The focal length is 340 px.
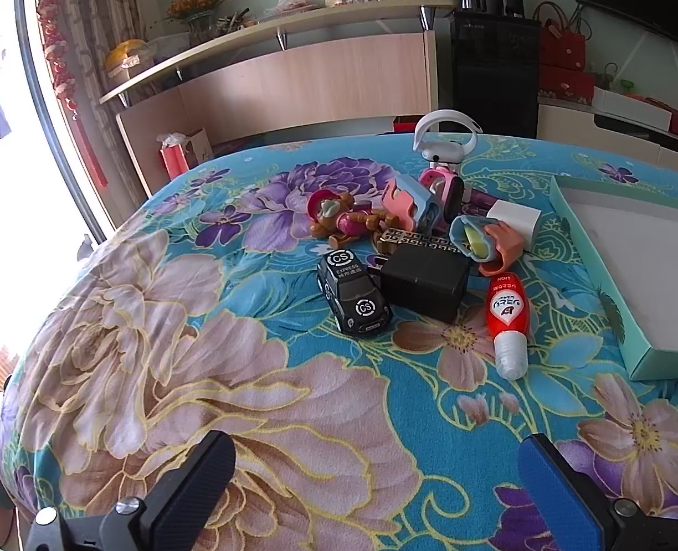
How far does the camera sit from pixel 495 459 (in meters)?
0.132

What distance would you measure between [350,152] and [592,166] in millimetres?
349

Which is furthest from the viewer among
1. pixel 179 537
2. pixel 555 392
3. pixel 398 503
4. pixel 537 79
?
pixel 537 79

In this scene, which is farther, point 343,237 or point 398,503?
point 343,237

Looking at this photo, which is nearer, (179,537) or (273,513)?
(179,537)

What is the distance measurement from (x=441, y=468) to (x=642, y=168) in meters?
0.557

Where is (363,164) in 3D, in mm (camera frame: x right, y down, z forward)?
(29, -147, 430)

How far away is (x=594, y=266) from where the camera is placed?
200 mm

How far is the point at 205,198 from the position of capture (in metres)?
0.444

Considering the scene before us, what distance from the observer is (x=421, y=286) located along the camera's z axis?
0.666 ft

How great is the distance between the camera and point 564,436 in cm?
13.0

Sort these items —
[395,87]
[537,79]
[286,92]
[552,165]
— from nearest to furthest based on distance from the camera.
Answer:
1. [552,165]
2. [537,79]
3. [395,87]
4. [286,92]

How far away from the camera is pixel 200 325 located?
0.801ft

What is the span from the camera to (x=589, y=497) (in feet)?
0.177

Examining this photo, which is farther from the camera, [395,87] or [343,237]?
[395,87]

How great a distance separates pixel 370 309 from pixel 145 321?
0.201 m

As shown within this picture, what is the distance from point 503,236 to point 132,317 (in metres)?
0.318

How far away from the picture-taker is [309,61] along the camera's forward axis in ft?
4.310

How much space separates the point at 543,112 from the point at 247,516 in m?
1.521

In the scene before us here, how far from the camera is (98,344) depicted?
255 mm

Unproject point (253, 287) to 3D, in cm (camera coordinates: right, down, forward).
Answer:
(-6.9, 0.8, 26.8)

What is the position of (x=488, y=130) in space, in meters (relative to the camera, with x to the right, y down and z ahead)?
(0.580, -0.617, 1.207)

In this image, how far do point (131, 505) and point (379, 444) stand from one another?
4.81 inches
